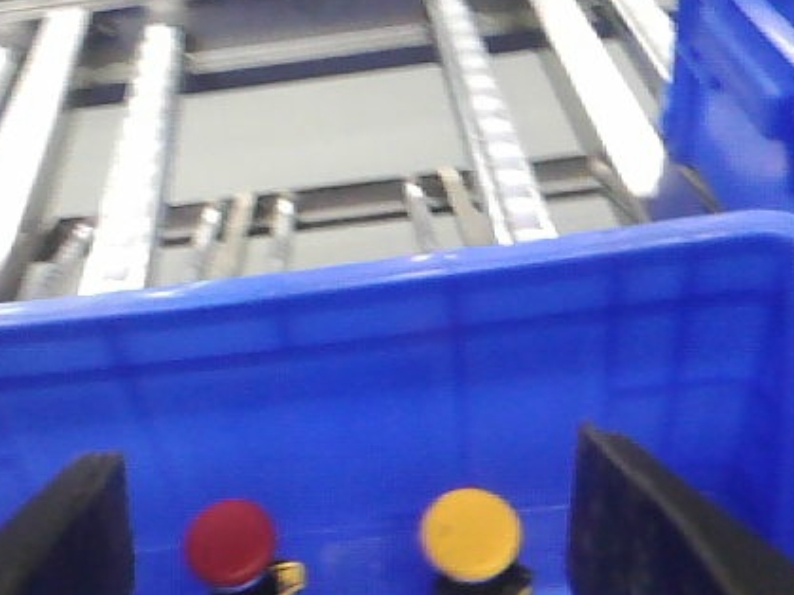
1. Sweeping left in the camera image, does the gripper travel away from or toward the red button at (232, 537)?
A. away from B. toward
B
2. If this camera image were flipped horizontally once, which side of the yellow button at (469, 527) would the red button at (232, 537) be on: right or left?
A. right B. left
A
